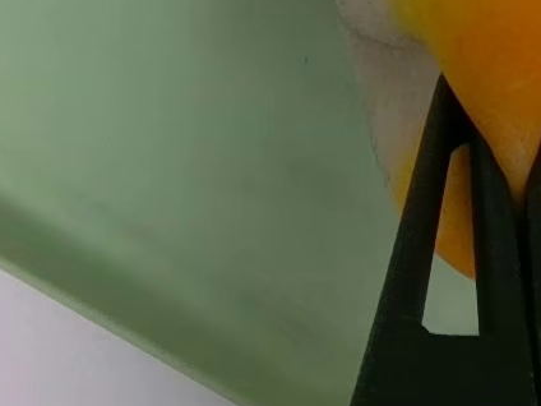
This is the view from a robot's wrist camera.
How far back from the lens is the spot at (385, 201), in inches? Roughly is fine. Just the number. 7
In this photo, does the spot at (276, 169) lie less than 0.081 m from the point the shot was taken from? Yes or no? No
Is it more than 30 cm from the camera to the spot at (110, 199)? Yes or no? No
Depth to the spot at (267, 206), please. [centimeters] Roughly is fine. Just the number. 19
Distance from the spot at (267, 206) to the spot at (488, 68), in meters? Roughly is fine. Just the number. 0.10
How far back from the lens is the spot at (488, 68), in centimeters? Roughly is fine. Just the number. 9
